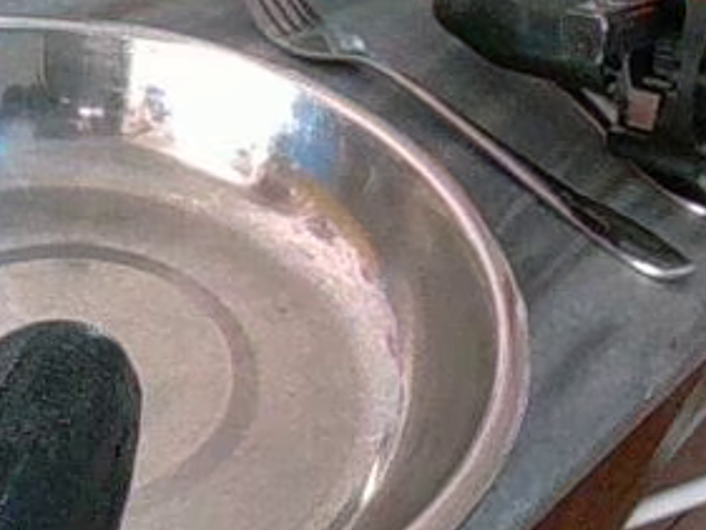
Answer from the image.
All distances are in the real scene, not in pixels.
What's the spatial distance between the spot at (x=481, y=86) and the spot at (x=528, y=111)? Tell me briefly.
Estimated: 0.017 m.
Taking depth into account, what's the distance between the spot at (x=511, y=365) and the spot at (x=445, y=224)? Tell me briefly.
Somewhere around 0.043 m.
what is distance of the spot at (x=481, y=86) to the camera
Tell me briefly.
About 0.316 m from the camera.
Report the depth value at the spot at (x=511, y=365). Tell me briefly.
0.184 m or so.
